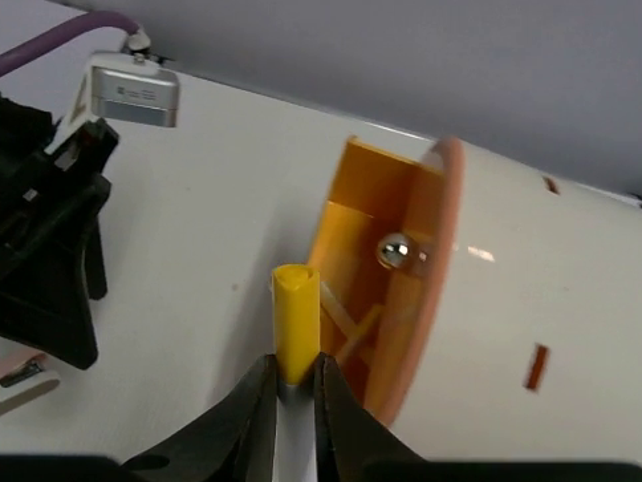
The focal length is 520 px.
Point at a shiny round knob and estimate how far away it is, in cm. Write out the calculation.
Location: (394, 248)
Opposite edges: (393, 234), (393, 268)
Size in pixels = 268 - 234 = 34 px
Physical size ≈ 2.0 cm
Distance from the camera = focal length × physical size / size in pixels = 520 × 2.0 / 34 = 30.6 cm
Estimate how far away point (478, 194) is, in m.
0.267
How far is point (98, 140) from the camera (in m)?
0.314
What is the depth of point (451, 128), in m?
0.668
